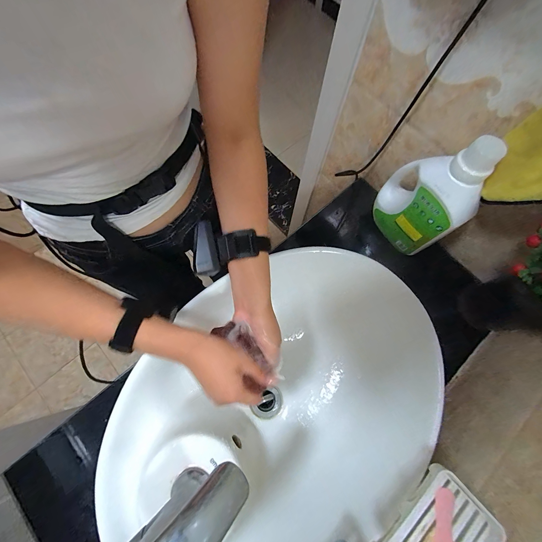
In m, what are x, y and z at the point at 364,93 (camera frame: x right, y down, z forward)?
(0.196, -0.373, 0.542)

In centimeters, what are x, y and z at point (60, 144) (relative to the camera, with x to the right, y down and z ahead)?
(-15.9, -9.5, 19.4)

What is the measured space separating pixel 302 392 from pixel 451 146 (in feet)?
1.79

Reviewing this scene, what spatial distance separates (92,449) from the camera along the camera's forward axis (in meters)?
0.51

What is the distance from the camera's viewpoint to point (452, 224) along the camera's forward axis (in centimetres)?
46.6

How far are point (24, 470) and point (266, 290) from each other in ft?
1.90

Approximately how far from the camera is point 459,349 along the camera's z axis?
0.61 metres

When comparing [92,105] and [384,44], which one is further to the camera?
[384,44]

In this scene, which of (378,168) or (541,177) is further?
(378,168)

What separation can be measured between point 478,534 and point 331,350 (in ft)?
0.92

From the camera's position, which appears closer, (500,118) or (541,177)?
(541,177)

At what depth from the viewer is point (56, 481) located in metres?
0.47

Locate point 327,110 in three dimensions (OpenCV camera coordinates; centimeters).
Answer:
(14.0, -39.7, 64.0)

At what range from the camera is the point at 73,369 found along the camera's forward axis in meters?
1.08

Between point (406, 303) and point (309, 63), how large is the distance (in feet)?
1.84

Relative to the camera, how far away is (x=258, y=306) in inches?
13.36

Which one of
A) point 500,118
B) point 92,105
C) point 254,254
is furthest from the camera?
point 500,118

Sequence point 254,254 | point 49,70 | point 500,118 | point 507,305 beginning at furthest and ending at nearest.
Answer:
1. point 507,305
2. point 500,118
3. point 254,254
4. point 49,70

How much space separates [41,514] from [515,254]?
0.97 m

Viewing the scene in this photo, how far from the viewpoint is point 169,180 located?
0.34 m

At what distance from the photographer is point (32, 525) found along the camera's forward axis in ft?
1.45

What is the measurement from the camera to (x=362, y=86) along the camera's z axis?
1.747ft

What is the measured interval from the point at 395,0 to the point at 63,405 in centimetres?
154.4
